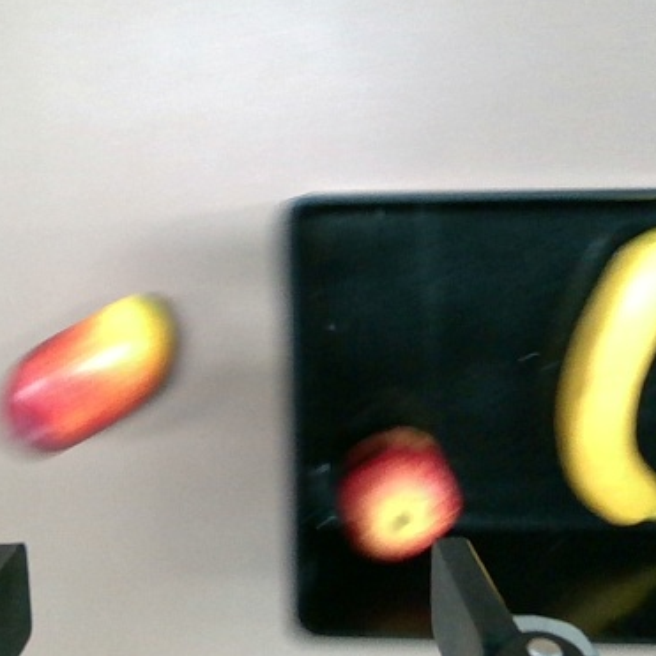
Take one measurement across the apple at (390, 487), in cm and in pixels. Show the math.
Physical size ≈ 7.4 cm
Edges: (366, 439), (423, 553)
Apparent size = sqrt((423 - 366)^2 + (553 - 439)^2) = 127 px
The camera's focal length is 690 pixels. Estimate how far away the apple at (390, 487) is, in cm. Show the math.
Depth = focal length * physical size / apparent size = 690 * 7.4 / 127 = 40.2 cm
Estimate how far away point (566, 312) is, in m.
0.421
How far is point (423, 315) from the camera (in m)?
0.427
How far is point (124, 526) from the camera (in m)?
0.477
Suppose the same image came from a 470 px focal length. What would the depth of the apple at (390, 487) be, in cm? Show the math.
Depth = focal length * physical size / apparent size = 470 * 7.4 / 127 = 27.4 cm
